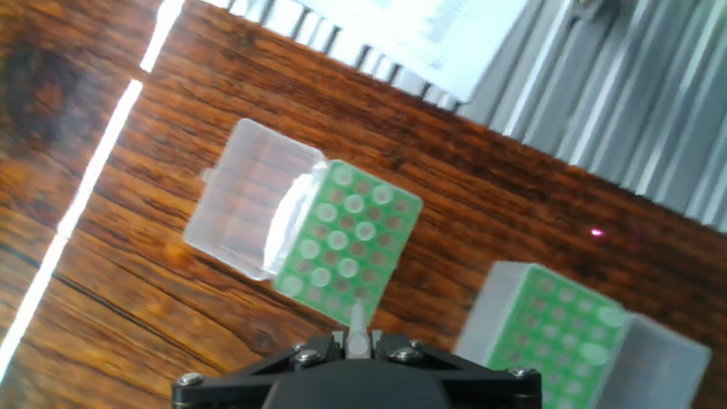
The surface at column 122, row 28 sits 58.5 cm from the camera.
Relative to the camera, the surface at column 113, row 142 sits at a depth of 57.9 cm.
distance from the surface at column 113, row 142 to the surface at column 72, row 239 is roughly 11.6 cm
